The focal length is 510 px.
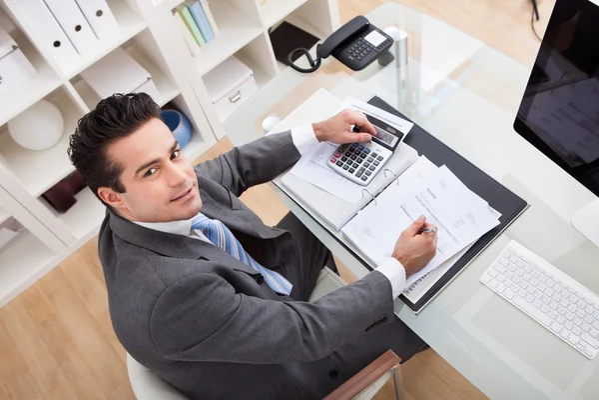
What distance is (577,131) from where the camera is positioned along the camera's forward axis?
1.10 metres

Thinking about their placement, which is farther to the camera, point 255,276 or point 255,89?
point 255,89

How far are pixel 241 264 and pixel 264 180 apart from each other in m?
0.33

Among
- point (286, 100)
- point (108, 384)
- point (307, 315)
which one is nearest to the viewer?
point (307, 315)

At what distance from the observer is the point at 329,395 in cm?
117

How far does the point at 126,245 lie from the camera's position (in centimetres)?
111

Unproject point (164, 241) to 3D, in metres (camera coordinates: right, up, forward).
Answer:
(-0.30, -0.09, 1.12)

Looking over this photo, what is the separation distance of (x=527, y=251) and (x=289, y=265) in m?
0.64

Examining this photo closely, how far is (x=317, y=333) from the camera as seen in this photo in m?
1.13

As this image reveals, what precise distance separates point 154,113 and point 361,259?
598mm

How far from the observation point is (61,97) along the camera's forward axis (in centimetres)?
223

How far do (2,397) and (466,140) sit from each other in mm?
1995

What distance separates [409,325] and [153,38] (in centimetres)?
149

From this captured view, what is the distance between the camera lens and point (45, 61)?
1.91 m

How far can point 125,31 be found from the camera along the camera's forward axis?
1.93m

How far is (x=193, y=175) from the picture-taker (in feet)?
3.88

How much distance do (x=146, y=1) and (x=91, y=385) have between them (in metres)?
1.49

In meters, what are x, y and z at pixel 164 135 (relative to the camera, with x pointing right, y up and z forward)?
(-0.30, 0.14, 1.13)

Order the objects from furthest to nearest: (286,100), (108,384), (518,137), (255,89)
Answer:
(255,89), (108,384), (286,100), (518,137)

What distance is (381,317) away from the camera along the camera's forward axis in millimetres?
1183

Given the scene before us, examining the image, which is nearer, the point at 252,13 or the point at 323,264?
the point at 323,264

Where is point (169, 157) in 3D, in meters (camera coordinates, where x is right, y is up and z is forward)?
(-0.29, 0.09, 1.13)
